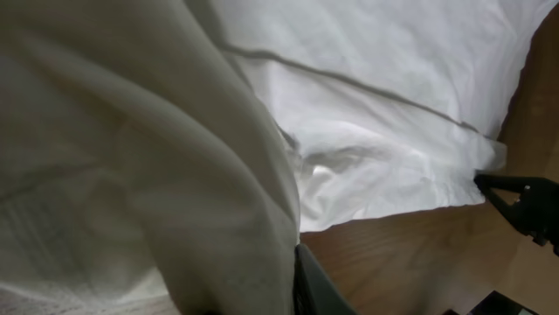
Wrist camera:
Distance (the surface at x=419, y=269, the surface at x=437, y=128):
221 mm
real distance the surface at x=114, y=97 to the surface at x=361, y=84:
174 mm
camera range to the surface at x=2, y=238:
117 mm
